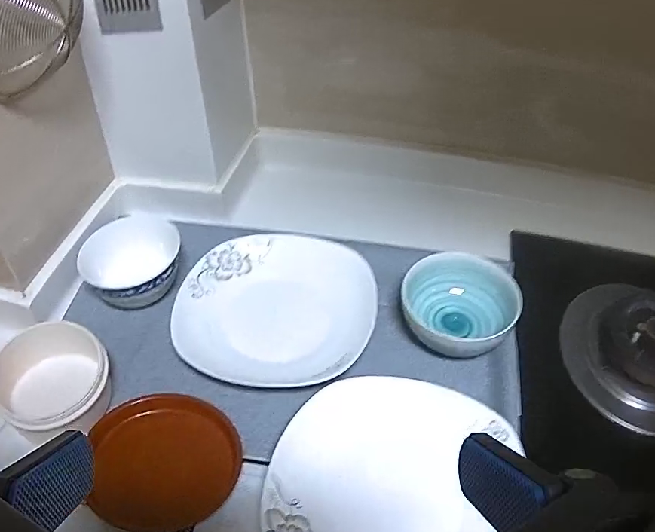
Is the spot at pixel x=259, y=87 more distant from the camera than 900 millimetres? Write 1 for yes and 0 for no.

0

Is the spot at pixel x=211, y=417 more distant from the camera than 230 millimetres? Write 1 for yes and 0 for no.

1

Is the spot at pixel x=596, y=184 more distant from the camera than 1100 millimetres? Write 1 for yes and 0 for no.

0

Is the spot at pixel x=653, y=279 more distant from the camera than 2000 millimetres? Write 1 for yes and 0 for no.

0

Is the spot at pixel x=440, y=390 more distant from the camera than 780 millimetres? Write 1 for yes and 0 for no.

0

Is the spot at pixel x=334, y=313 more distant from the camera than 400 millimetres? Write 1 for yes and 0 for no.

1

